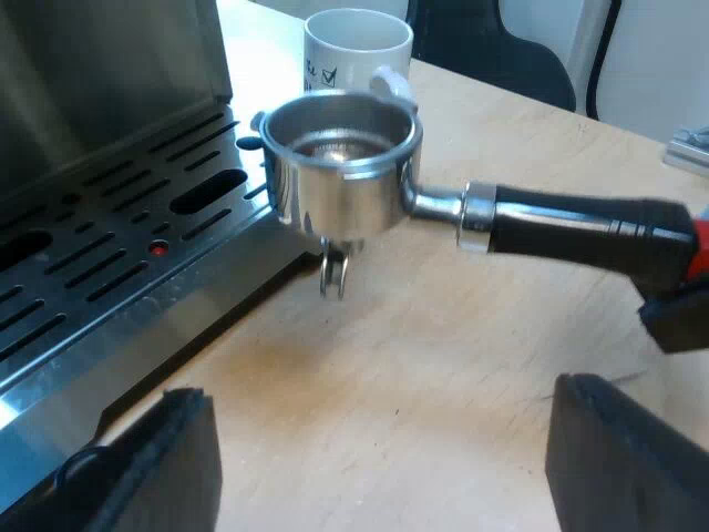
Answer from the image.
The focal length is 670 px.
From the camera's point of view, which is nearer: the metal holder located at column 338, row 166 or the point at column 628, row 114? Answer: the metal holder located at column 338, row 166
The point at column 267, row 306 is it farther from camera than the point at column 484, row 31? Answer: nope
From the camera's viewpoint, is the point at column 485, row 318 closer in than the point at column 274, row 478? Answer: nope
What is the distance between the camera and the point at column 72, row 39 in millimetres? Answer: 369mm
